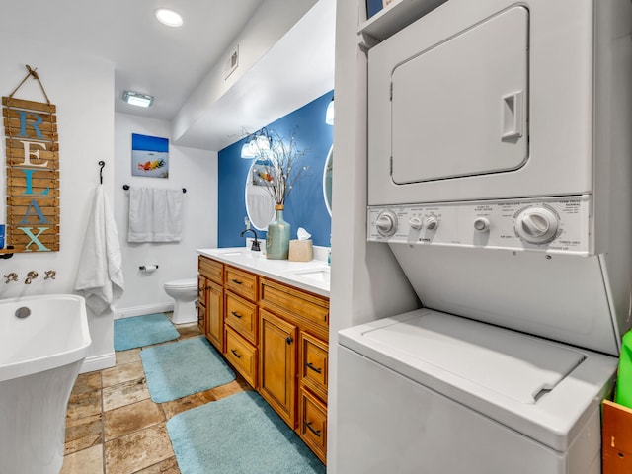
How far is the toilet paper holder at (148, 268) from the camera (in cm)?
393.4
